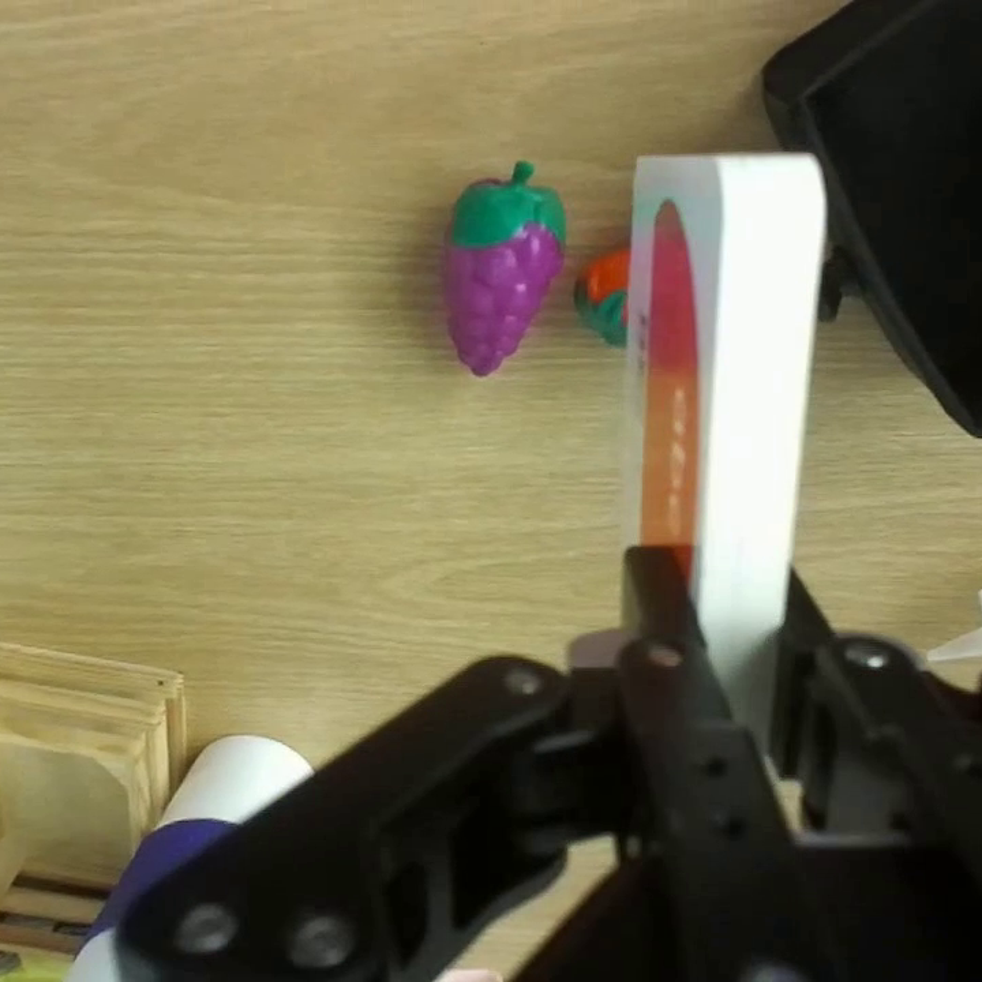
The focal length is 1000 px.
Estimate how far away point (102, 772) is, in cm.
54.8
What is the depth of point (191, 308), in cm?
40.8
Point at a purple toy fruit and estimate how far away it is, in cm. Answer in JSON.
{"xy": [506, 229], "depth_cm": 33.7}
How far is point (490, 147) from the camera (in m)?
0.37
